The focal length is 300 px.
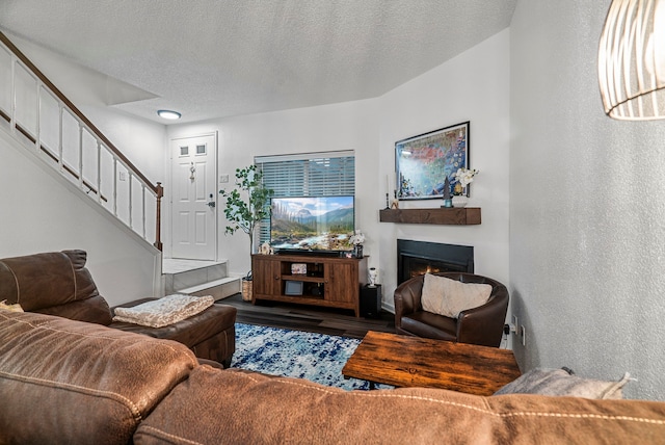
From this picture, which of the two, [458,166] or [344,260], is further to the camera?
[344,260]

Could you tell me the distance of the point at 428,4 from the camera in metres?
2.29

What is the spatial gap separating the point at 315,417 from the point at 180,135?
591cm

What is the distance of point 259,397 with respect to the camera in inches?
18.8

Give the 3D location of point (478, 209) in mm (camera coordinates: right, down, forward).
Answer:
(1341, -119, 2771)

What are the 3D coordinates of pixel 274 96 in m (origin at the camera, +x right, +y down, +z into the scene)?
(-0.79, -1.72, 4.12)

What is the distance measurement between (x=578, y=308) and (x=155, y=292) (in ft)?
12.9

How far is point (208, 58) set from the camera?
3148 mm

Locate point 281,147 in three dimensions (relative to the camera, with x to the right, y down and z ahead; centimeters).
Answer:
(-80, -118, 472)

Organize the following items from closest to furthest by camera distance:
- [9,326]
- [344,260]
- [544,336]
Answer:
[9,326], [544,336], [344,260]

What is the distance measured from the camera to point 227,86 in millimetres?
3822

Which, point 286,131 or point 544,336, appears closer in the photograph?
point 544,336

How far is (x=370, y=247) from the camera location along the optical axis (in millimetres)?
4191

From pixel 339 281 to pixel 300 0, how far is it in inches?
113

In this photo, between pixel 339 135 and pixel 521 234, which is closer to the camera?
pixel 521 234

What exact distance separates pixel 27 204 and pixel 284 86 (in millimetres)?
2795

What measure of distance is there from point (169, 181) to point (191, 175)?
0.52m

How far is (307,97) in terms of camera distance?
13.6 feet

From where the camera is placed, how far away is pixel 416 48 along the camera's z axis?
9.48 feet

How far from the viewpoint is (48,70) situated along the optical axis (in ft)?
11.3

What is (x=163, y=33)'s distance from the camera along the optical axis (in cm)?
274

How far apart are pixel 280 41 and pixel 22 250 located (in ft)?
9.17

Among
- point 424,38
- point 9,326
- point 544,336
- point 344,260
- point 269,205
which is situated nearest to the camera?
point 9,326
